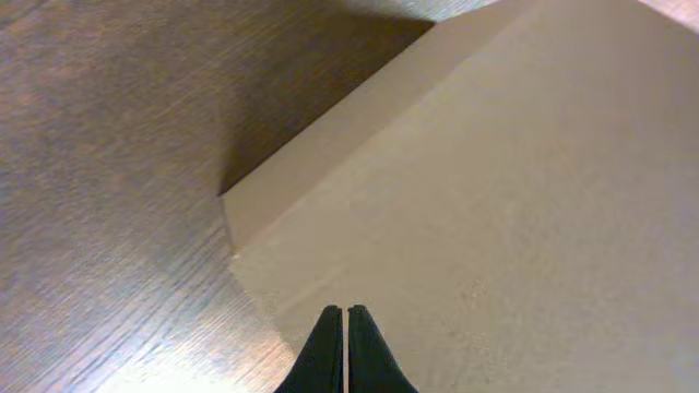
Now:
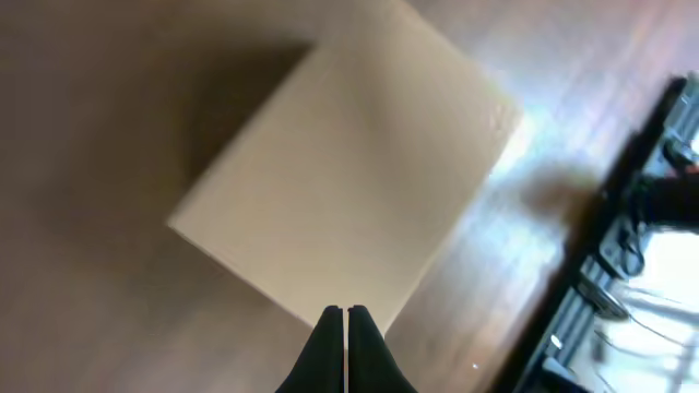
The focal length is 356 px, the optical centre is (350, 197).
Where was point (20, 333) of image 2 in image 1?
out of view
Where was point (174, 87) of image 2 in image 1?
[236, 31]
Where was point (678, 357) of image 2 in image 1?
out of view
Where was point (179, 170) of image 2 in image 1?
[219, 144]
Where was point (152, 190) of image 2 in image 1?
[179, 162]
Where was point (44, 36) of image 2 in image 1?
out of view
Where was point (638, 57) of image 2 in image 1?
out of view
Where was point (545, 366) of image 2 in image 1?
out of view
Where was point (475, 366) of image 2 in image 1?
out of view
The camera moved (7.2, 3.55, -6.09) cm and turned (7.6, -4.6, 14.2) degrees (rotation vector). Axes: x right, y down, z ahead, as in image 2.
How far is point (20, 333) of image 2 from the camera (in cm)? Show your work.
In image 1: out of view, so can't triangulate
Depth by eye ~ 24.8 cm
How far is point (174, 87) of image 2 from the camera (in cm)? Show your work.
In image 1: (236, 31)
Lens distortion: small
Without the rotation = (236, 31) rotated by (-7.6, 4.6, -14.2) degrees = (242, 115)
Parallax in x = 242 - 174 = 68 px
Pixels from centre = 242 - 350 = -108 px
Depth = (focal length * move right - pixels from centre * move ahead) / parallax = (356 * 7.2 - (-108) * (-6.09)) / 68 = (2563.2 - 657.72) / 68 = 1905.48 / 68 = 28.0 cm
